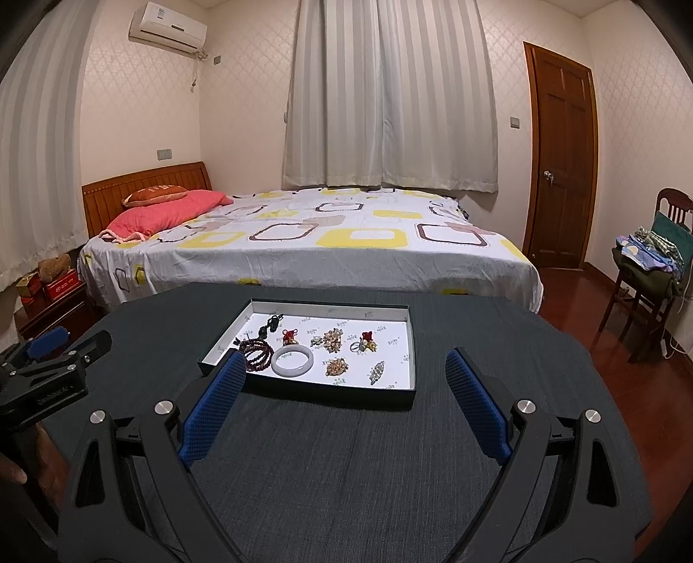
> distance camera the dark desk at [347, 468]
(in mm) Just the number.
246
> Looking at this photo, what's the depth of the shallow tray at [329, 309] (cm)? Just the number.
52.2
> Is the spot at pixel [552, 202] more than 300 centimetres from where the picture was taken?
no
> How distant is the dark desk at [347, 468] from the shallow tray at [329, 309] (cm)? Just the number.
31.8
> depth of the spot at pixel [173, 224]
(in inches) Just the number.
48.4
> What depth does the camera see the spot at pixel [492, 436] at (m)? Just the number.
0.063
